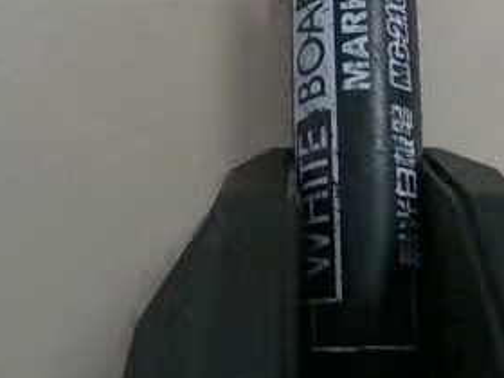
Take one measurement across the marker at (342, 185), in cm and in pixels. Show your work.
Physical size ≈ 1.5 cm
Opposite edges: (298, 186), (419, 185)
Apparent size = √((419 − 298)² + (186 − 185)²) = 121 px
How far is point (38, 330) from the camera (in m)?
0.10
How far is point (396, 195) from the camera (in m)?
0.09
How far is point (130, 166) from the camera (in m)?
0.11
